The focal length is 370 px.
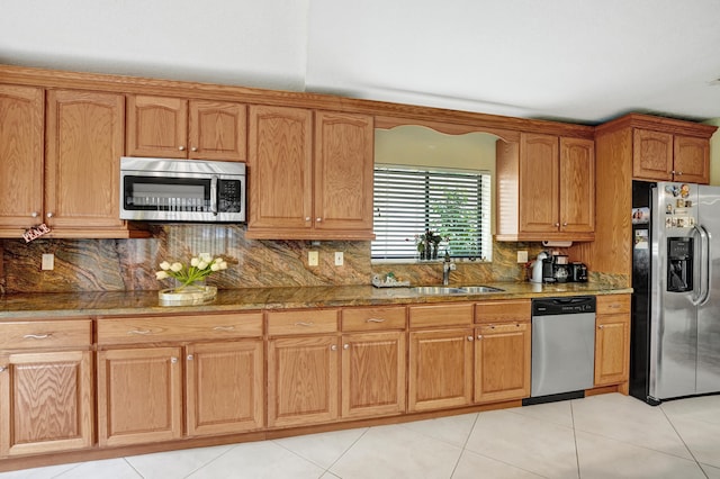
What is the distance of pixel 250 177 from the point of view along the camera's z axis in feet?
8.58

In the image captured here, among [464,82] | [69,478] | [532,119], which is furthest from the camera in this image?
[532,119]

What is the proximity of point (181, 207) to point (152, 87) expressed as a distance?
2.61 ft

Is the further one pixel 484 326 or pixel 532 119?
pixel 532 119

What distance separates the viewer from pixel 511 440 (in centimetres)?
240

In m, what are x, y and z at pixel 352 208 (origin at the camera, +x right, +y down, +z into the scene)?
(-0.05, -0.23, 2.79)

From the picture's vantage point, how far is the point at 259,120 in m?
2.63

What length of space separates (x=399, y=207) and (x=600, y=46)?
1819 millimetres

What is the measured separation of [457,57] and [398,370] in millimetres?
2029

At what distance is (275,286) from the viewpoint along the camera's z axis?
9.71ft

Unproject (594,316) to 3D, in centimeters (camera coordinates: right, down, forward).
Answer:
(188, 62, 301)

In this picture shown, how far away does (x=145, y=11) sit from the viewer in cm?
183

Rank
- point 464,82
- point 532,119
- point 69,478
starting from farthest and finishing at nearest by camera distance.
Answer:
point 532,119 → point 464,82 → point 69,478

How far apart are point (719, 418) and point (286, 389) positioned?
3110 millimetres

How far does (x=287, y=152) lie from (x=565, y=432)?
8.84 ft

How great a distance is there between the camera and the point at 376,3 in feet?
5.69

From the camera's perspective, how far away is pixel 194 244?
2828 millimetres

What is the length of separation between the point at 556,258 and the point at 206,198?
3.05 meters

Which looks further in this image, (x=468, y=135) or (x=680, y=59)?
(x=468, y=135)

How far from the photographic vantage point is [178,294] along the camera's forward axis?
227 cm

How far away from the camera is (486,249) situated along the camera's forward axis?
11.7 ft

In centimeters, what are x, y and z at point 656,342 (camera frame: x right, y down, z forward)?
(232, 81, 294)

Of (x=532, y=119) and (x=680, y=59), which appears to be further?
(x=532, y=119)
